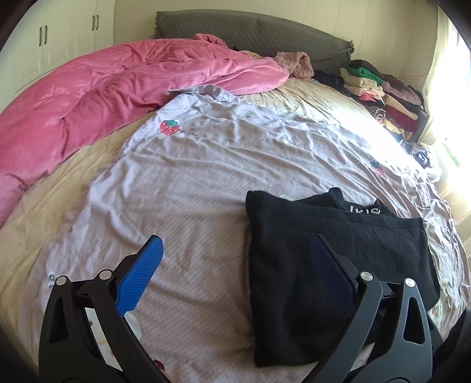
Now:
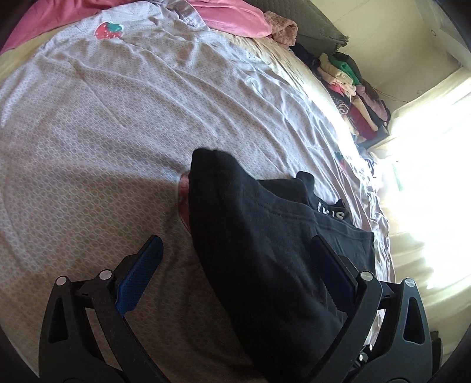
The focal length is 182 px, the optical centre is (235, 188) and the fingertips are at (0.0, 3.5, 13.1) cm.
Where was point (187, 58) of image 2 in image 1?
[233, 135]
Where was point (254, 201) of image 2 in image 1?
[283, 210]
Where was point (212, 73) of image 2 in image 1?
[253, 141]
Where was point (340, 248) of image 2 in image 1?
[377, 236]
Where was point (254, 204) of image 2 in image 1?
[283, 211]
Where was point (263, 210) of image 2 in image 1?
[292, 214]
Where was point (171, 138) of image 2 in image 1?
[240, 190]
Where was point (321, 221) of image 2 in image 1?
[351, 217]
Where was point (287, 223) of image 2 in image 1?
[315, 220]
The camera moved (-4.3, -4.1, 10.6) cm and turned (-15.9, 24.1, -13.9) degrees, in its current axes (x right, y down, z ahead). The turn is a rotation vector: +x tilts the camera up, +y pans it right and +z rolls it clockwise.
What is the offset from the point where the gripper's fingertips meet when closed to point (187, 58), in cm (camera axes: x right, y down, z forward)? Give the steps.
In image 1: (233, 135)
Lens distortion: too large to triangulate
Depth by eye: about 20.5 cm
Right of the camera: about -6.8 cm
Down from the camera: about -18.6 cm
From the fingertips = (right, down, depth) - fingertips = (-6.8, -18.6, 20.5) - (0.0, 3.5, 13.1) = (-6.8, -22.1, 7.4) cm
Between the fingers? no
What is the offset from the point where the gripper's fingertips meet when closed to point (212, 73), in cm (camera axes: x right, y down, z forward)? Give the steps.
In image 1: (253, 141)
Lens distortion: too large to triangulate
Depth by eye: about 22.1 cm
Right of the camera: about -3.2 cm
Down from the camera: about -16.3 cm
From the fingertips = (right, down, depth) - fingertips = (-3.2, -16.3, 22.1) - (0.0, 3.5, 13.1) = (-3.2, -19.8, 9.0) cm
Between the fingers? no
